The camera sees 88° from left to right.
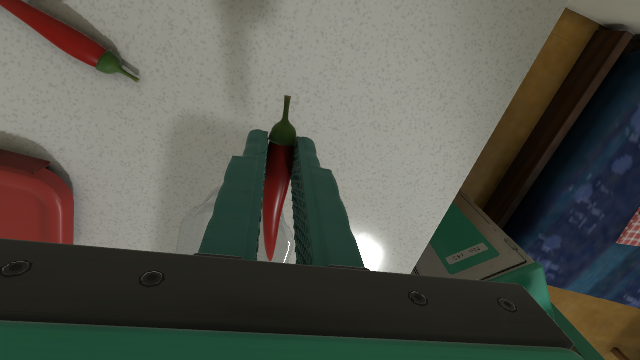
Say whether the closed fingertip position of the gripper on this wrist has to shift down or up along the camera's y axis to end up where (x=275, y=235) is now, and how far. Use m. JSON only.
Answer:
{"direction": "down", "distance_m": 0.054}

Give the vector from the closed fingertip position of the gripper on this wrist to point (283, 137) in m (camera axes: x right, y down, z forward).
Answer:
(0.004, -0.006, -0.018)

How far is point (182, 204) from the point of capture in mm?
314

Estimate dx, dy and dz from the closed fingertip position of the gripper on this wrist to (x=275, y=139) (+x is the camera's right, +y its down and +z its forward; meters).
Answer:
(0.000, -0.006, -0.016)

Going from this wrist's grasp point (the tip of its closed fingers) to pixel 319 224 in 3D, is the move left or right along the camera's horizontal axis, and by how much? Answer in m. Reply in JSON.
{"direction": "right", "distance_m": 0.025}

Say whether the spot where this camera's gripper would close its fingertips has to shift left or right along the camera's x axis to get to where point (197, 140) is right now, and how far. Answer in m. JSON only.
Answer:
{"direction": "left", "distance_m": 0.082}

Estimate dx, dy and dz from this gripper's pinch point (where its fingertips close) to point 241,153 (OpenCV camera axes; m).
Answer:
(-0.045, -0.006, 0.091)

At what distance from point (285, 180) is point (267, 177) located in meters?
0.011

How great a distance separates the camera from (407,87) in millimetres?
283

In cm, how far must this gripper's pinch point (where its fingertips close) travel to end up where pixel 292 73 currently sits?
9.5

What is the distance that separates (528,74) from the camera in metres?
1.210

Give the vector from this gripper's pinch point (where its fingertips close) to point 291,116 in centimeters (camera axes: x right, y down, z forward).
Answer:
(0.1, -3.7, 8.0)

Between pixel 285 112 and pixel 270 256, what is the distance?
0.343ft

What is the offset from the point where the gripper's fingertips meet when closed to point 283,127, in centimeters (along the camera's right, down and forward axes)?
(0.4, -1.2, -1.7)

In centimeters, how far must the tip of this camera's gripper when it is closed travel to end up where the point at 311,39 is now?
10.9

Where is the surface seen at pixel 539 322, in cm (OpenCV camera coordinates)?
(5.2, 3.4, 7.9)

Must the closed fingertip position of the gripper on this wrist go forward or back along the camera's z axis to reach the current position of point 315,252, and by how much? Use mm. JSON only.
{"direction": "back", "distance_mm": 102}

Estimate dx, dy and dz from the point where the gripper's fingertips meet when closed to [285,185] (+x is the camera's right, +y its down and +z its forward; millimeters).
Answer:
(4, 21, -7)

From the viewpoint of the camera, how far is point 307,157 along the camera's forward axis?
0.172m
